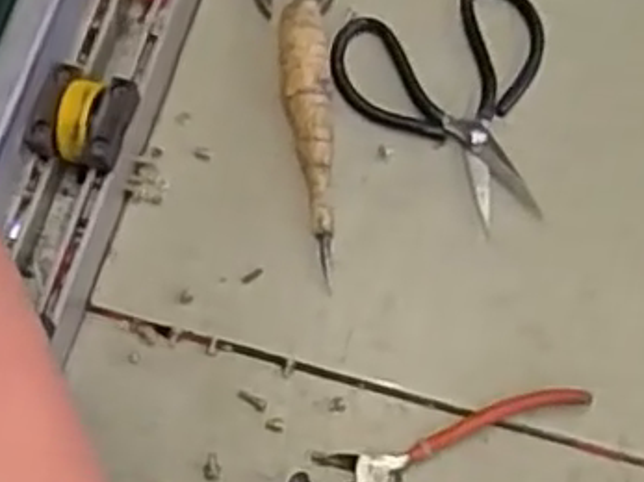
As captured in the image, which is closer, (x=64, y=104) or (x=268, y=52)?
(x=64, y=104)

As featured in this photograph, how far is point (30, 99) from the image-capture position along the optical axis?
62.2 cm

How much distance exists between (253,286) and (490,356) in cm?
14.4

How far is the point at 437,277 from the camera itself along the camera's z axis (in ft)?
2.120

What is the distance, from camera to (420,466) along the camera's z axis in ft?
1.974

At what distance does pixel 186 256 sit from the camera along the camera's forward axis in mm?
650

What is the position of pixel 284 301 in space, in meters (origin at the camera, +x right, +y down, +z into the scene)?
(-0.022, 0.036, 0.644)

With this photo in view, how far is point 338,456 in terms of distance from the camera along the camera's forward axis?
60.8cm

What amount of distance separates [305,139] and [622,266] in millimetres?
201

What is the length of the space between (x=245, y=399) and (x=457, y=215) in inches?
6.56

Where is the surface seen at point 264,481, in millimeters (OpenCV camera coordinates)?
(-32, 135, 608)

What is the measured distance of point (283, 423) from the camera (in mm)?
620

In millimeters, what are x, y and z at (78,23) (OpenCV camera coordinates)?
(-144, -128, 654)

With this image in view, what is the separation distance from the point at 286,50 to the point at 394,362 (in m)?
0.199

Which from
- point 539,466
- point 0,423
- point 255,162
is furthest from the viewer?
point 255,162

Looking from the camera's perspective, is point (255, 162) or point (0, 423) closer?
point (0, 423)

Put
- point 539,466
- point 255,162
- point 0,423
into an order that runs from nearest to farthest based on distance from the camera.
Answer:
1. point 0,423
2. point 539,466
3. point 255,162

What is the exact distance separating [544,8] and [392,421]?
286mm

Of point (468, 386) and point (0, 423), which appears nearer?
point (0, 423)

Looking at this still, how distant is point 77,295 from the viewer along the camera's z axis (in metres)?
0.644

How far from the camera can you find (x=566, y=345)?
0.626 meters

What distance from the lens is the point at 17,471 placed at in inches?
14.13

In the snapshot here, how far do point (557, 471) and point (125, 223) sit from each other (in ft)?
0.943
